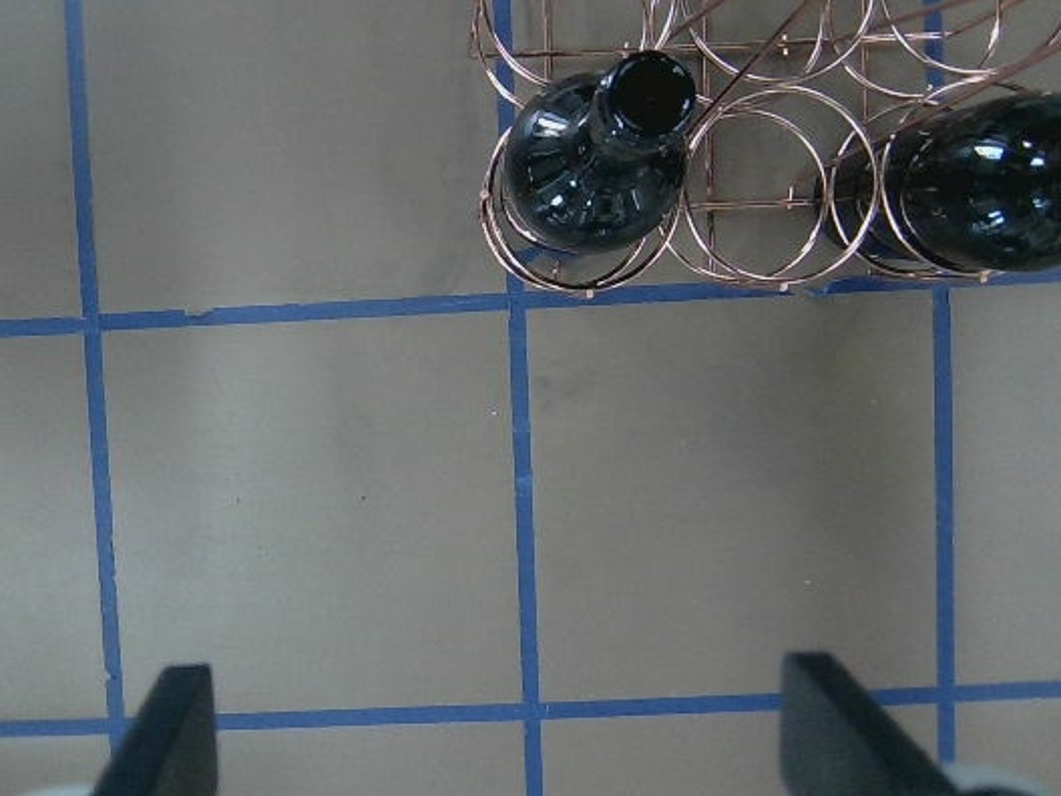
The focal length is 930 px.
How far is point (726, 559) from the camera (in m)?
0.531
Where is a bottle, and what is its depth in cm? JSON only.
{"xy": [615, 123], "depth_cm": 27.2}
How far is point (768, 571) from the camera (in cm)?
53.0
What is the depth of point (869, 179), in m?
0.431
